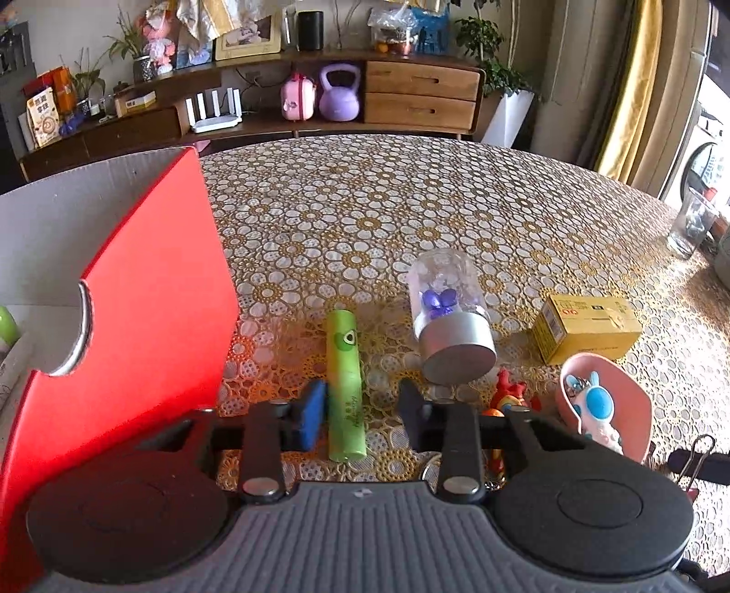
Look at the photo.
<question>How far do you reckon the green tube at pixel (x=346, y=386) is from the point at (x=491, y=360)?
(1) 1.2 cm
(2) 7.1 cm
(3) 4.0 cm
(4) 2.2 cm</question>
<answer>2</answer>
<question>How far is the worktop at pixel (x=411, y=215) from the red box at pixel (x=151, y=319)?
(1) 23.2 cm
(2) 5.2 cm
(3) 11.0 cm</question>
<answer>1</answer>
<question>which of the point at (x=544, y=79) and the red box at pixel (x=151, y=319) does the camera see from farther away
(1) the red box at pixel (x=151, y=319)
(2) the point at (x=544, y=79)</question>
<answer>2</answer>
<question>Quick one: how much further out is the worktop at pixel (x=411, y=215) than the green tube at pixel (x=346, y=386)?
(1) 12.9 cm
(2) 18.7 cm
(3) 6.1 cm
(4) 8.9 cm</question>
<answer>1</answer>
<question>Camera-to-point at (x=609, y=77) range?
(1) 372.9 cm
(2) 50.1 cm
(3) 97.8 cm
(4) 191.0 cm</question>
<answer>3</answer>
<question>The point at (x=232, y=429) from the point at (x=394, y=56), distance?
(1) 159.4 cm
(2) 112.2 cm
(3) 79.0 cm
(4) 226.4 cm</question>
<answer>1</answer>
